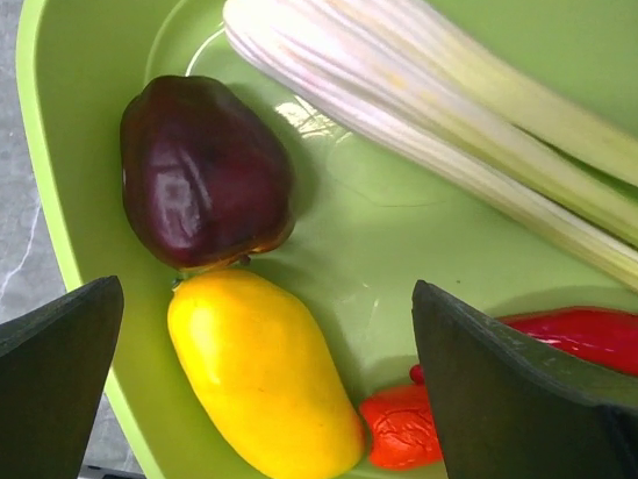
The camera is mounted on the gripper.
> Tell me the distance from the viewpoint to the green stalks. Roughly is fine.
By my estimate, the green stalks are 19 centimeters from the camera.
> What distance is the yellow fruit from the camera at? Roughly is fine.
The yellow fruit is at a depth of 21 centimeters.
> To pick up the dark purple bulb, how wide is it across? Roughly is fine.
A gripper closing on the dark purple bulb needs an opening of about 7 centimeters.
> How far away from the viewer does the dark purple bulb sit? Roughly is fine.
The depth of the dark purple bulb is 18 centimeters.
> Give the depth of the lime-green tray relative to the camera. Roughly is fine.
From the viewpoint of this photo, the lime-green tray is 18 centimeters away.
